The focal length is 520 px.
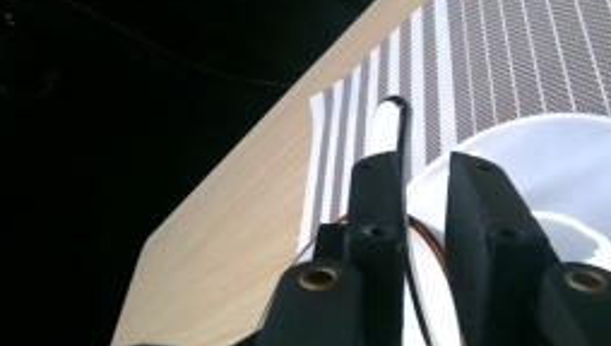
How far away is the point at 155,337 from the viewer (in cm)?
58.1

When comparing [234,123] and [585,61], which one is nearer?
[585,61]

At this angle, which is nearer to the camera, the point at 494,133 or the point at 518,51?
the point at 494,133

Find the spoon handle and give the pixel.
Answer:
(390,121)

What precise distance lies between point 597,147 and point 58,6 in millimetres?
1541

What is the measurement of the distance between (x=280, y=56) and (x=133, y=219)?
0.646 metres

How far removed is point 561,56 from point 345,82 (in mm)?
208

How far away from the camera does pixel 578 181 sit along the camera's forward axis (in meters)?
0.171

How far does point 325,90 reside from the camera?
0.429 m

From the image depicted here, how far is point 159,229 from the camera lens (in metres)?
0.775

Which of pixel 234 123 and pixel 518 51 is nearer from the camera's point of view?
pixel 518 51

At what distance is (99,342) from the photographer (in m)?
1.324

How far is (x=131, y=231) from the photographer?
145.9cm

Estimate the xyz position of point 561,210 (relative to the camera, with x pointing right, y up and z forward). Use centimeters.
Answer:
(9.1, -1.3, 17.8)

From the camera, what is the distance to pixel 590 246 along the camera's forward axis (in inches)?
6.50

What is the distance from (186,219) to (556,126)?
54.5 centimetres

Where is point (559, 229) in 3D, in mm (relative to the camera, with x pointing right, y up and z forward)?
(90, -20, 177)

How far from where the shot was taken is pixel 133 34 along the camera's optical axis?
1.532 metres
